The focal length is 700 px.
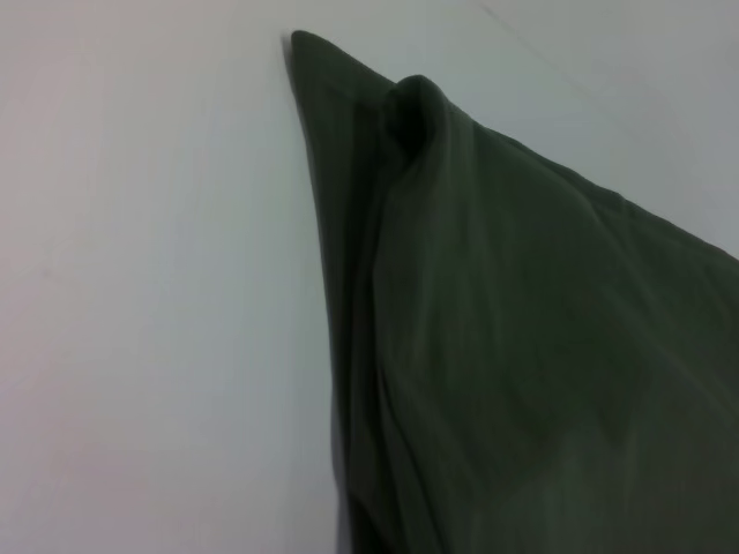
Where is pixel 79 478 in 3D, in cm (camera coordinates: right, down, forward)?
(-6.2, 4.4, 15.7)

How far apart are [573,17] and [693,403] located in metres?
0.28

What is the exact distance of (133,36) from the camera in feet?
0.71

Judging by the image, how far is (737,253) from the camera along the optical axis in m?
0.55

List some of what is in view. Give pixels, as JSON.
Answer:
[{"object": "shirt", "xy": [521, 346]}]

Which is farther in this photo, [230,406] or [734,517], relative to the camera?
[734,517]

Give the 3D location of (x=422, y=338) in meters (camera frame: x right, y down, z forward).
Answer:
(0.022, 0.021, 0.252)

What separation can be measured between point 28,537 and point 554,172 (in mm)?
313

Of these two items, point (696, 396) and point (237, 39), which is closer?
point (237, 39)

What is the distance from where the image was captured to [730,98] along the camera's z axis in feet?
2.46

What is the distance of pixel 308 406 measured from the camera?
208 millimetres

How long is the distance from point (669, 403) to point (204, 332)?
0.27 m

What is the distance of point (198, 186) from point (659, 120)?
45.0 cm

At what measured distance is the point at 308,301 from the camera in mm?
224

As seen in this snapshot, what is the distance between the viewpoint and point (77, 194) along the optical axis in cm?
18.3

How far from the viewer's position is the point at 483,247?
0.31 m

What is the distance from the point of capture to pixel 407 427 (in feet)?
0.76

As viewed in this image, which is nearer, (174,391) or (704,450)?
(174,391)
